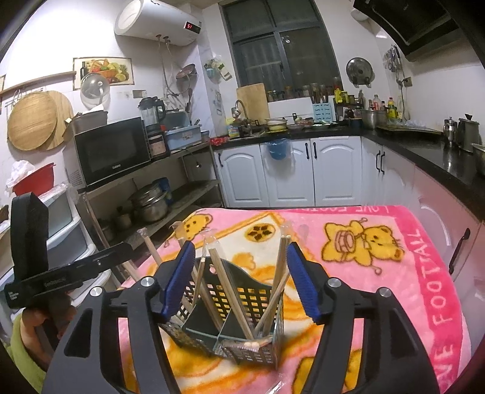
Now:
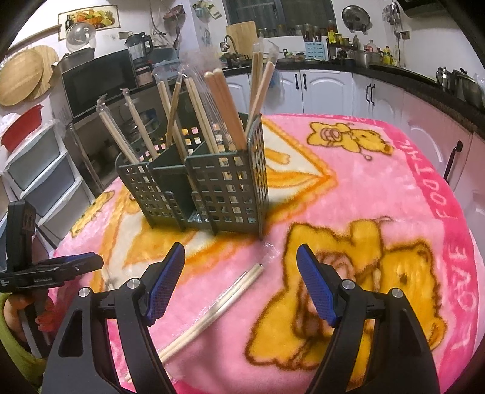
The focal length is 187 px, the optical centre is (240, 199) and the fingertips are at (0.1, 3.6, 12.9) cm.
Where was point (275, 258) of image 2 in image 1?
[286, 384]
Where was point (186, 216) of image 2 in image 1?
[212, 349]
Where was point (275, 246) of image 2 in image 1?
[287, 375]
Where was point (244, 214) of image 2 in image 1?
[262, 353]
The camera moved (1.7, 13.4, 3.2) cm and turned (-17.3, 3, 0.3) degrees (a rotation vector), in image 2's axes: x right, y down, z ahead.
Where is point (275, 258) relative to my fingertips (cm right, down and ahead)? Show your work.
Same point in image 1: (286, 384)
Lens distortion: too large to triangulate
Depth by eye ≈ 18.9 cm
Right of the camera ≈ 3.7 cm
Down from the camera ≈ 6.3 cm
From the fingertips = (right, down, depth) − fingertips = (3.7, 6.3, 18.9) − (0.1, 3.6, 12.9) = (3.6, 2.7, 6.0) cm
Between the fingers? no
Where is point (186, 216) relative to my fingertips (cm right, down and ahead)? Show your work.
Same point in image 1: (212, 349)
Lens distortion: too large to triangulate
Depth by eye ≈ 23.2 cm
Right of the camera ≈ -6.9 cm
Down from the camera ≈ 2.2 cm
From the fingertips = (right, down, depth) − fingertips = (-6.9, 2.2, 23.2) − (0.1, 3.6, 12.9) = (-7.0, -1.4, 10.3) cm
Between the fingers? no
